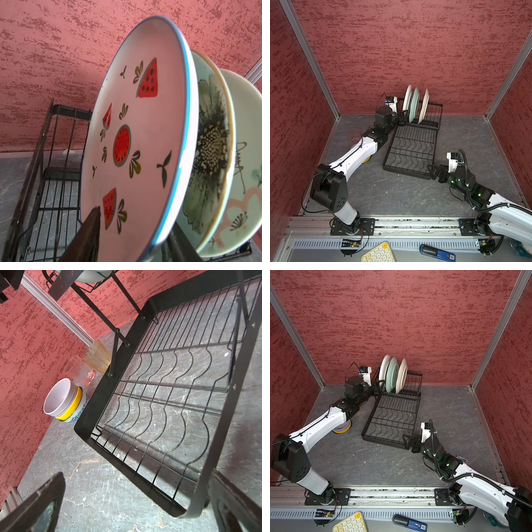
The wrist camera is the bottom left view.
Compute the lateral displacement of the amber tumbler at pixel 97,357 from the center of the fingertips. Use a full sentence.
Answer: The side offset from the fingertips to the amber tumbler at pixel 97,357 works out to 10.9 centimeters to the left.
